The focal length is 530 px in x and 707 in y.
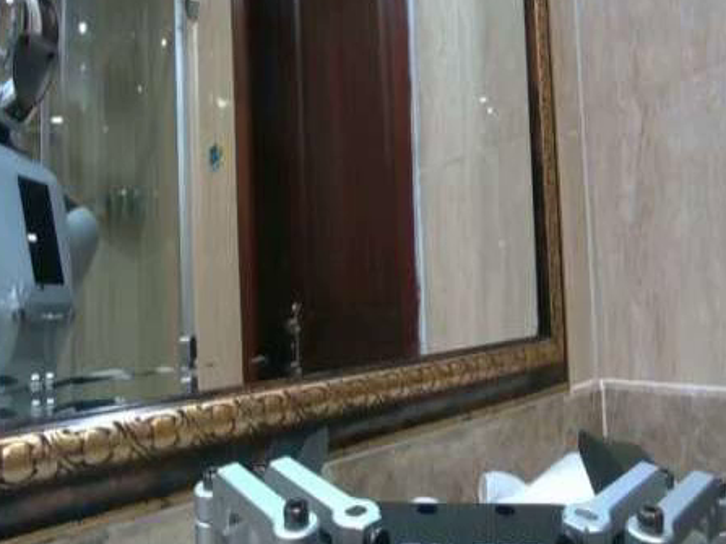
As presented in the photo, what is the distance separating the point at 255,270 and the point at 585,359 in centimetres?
105.5

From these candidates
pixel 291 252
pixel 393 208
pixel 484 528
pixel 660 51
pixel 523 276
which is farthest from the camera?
pixel 291 252

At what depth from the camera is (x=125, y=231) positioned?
2440mm

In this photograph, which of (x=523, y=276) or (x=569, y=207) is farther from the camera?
(x=523, y=276)

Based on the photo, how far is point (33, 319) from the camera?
0.895 m

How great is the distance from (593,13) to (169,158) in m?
1.663

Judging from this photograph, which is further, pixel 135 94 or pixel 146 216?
pixel 146 216

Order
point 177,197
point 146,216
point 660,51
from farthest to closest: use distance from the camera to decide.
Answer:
point 146,216, point 177,197, point 660,51

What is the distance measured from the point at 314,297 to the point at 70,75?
1.343m

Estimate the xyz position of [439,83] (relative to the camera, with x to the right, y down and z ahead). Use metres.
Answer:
(0.139, -0.256, 0.943)

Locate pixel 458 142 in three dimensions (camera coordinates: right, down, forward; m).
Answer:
(0.167, -0.170, 0.900)

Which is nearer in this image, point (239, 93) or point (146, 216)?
point (239, 93)

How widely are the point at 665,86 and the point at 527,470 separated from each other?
1.296 ft

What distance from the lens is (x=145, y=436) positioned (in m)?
0.356

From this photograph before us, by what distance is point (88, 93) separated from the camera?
2.190 metres

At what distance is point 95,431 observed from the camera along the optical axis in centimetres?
34.2

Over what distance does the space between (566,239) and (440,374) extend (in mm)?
284

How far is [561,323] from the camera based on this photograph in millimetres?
604

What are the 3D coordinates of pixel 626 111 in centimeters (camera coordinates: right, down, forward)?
(34.7, -16.0, 65.9)

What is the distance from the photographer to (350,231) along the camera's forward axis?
4.314 ft

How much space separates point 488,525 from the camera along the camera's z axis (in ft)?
0.408

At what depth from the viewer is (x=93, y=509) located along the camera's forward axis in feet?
1.145

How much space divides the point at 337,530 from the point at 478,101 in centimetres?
81.9
